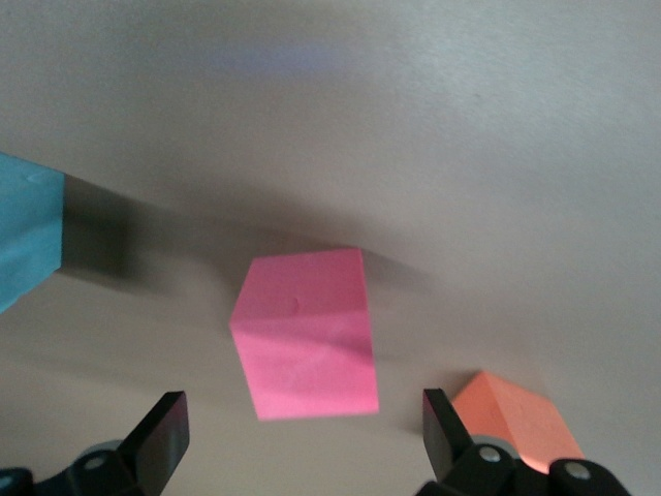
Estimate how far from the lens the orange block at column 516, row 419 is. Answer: The depth is 23 centimeters.
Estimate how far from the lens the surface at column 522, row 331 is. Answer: The depth is 24 centimeters.
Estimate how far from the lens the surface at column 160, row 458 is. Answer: The depth is 12 centimeters.
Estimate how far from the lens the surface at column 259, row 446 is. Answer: The depth is 29 centimeters.
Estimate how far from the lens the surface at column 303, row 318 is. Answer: The depth is 16 centimeters.
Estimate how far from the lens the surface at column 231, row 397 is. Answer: The depth is 27 centimeters.
